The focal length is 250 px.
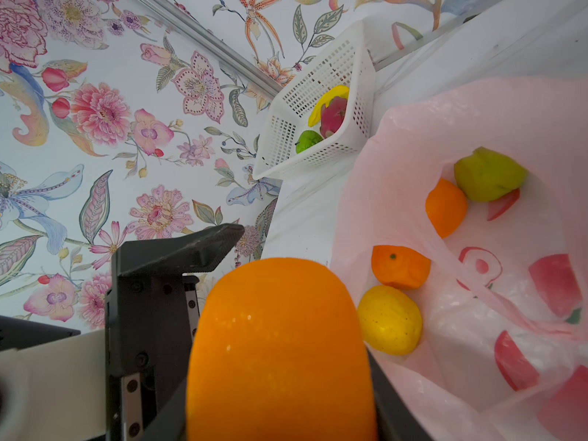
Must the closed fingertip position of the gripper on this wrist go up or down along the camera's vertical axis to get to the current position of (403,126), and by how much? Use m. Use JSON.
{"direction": "up", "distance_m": 0.120}

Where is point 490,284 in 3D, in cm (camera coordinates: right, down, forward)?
(21.9, 6.6, 28.8)

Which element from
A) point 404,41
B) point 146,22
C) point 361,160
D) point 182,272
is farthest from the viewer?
point 146,22

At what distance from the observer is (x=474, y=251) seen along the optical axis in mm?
308

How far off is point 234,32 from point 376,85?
0.40 meters

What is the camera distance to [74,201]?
1.747 feet

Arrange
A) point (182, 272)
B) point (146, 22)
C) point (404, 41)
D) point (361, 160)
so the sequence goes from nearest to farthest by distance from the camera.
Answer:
point (182, 272) → point (361, 160) → point (404, 41) → point (146, 22)

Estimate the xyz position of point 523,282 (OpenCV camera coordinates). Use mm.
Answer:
(237, 60, 268)

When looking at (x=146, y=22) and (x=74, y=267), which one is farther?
(x=146, y=22)

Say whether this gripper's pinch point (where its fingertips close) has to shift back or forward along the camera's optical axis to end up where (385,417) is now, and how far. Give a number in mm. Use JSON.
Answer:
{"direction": "back", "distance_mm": 34}

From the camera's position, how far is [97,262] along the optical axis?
0.56m

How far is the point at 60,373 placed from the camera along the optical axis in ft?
0.39

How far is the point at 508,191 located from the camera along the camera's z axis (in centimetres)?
29.2

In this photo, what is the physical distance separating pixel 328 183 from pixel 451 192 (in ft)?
0.94

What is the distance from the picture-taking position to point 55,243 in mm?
518

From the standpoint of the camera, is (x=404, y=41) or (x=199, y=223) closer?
(x=404, y=41)

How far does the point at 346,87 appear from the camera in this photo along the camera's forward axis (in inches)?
22.39

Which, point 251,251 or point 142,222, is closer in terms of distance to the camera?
point 142,222

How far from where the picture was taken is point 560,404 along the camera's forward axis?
219mm

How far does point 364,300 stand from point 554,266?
189 mm

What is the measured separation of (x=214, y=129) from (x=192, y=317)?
0.64m

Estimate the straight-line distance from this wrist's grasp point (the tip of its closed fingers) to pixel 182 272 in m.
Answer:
0.10

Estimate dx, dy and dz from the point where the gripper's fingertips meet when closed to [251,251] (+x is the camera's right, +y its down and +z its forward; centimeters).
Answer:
(-13.4, 4.2, 68.9)

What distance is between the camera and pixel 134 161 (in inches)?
23.45

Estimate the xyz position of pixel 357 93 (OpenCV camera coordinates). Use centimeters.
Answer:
(11.1, -21.0, 43.3)

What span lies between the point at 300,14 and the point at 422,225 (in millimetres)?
556

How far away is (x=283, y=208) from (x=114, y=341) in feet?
1.90
